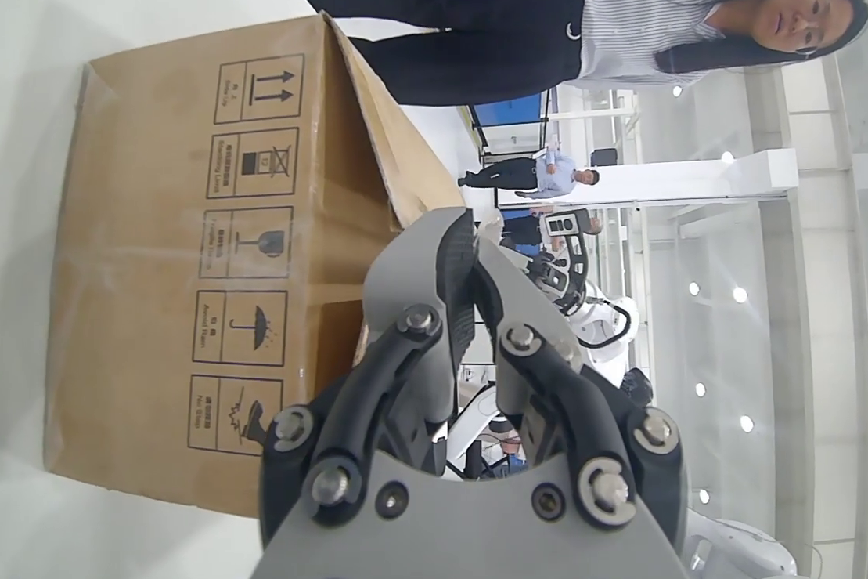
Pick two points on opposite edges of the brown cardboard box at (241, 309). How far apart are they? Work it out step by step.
Physical size: about 22.9 cm
Endpoints: (204, 509), (295, 19)
Size in the image = sqrt((295 - 204)^2 + (509 - 19)^2) = 498 px
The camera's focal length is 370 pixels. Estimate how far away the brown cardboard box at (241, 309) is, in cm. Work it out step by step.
Depth = focal length * physical size / size in the image = 370 * 22.9 / 498 = 17.0 cm
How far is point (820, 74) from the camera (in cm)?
412.5
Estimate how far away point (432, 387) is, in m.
0.094
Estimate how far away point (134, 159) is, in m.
0.185
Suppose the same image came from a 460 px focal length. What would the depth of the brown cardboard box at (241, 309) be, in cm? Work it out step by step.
Depth = focal length * physical size / size in the image = 460 * 22.9 / 498 = 21.2 cm
